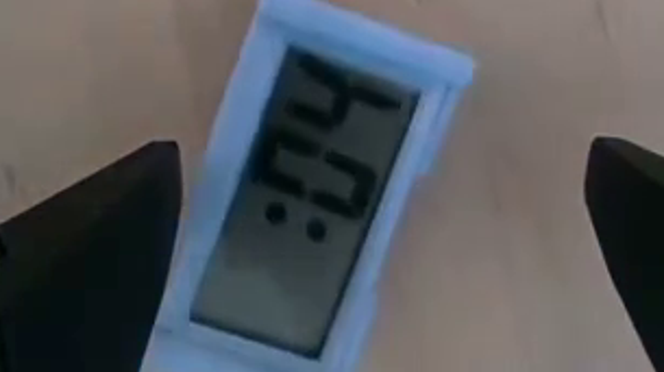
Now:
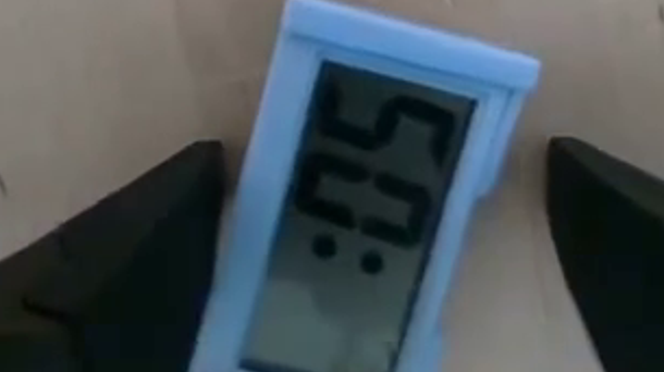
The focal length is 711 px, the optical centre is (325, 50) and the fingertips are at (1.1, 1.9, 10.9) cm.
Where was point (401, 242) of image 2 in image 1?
[345, 214]
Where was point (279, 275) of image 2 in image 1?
[234, 236]
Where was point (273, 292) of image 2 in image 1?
[226, 252]
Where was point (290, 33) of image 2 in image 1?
[263, 17]
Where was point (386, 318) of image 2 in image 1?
[326, 282]
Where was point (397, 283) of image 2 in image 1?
[338, 251]
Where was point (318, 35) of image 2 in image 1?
[287, 22]
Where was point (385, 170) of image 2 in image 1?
[335, 148]
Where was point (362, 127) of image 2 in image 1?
[319, 108]
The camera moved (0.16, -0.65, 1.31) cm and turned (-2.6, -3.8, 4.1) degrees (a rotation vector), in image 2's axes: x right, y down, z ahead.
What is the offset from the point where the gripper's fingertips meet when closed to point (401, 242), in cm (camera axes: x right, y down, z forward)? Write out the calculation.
Same point in image 1: (345, 214)
Lens distortion: small
Corrected for the turn = (345, 214) rotated by (2.6, 3.8, -4.1) degrees = (402, 178)
Shift in y = 178 - 242 = -64 px
Pixels from centre = 178 - 50 = 128 px
Depth = (focal length * move down - pixels from centre * move ahead) / shift = (711 * (-0.65) - 128 * 1.31) / (-64) = (-462.15 - 167.68) / (-64) = -629.83 / (-64) = 9.8 cm
Right of the camera = (x - centre x) * depth / focal length = (401 - 325) * 9.8 / 711 = 1.0 cm
Down from the camera = (y - centre y) * depth / focal length = (242 - 50) * 9.8 / 711 = 2.6 cm
Offset = (right, down, depth) - fingertips = (1.0, 2.6, 9.8) - (1.1, 1.9, 10.9) = (-0.1, 0.7, -1.1) cm
Between the fingers? yes
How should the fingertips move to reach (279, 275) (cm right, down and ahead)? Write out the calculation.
Same point in image 1: (234, 236)
Lens distortion: small
Corrected for the turn = (234, 236) rotated by (2.6, 3.8, -4.1) degrees = (294, 205)
Shift in y = 205 - 275 = -70 px
Pixels from centre = 205 - 50 = 155 px
Depth = (focal length * move down - pixels from centre * move ahead) / shift = (711 * (-0.65) - 155 * 1.31) / (-70) = (-462.15 - 203.05) / (-70) = -665.2 / (-70) = 9.5 cm
Right of the camera = (x - centre x) * depth / focal length = (279 - 325) * 9.5 / 711 = -0.6 cm
Down from the camera = (y - centre y) * depth / focal length = (275 - 50) * 9.5 / 711 = 3.0 cm
Offset = (right, down, depth) - fingertips = (-0.6, 3.0, 9.5) - (1.1, 1.9, 10.9) = (-1.7, 1.1, -1.4) cm
Between the fingers? yes
